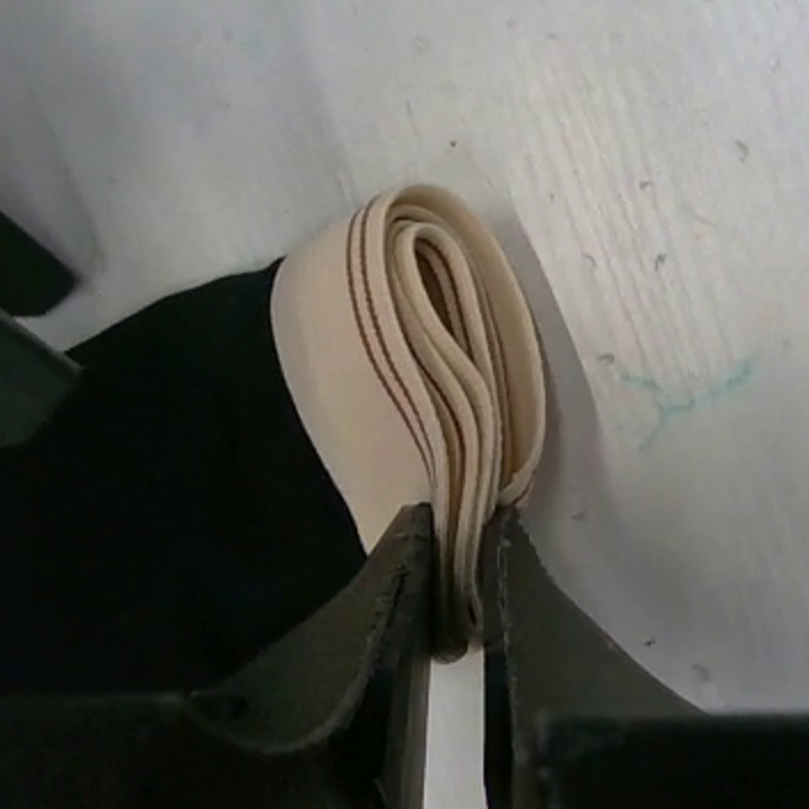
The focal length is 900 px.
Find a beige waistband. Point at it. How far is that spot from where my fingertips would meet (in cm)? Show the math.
Where the fingertips would meet: pixel (469, 524), depth ≈ 14.8 cm
Beige waistband: pixel (404, 328), depth ≈ 14.2 cm
Ahead = object depth - fingertip depth = 14.2 - 14.8 = -0.6 cm
Right of the fingertips ≈ -1.0 cm
Down from the fingertips ≈ -3.2 cm
Distance = √(ahead² + right² + down²) = √((-0.6)² + (-1.0)² + (-3.2)²) = 3.4 cm
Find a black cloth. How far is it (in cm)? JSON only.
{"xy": [129, 551], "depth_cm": 18.9}
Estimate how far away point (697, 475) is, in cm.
16.3
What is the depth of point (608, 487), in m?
0.169
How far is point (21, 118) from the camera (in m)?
0.209
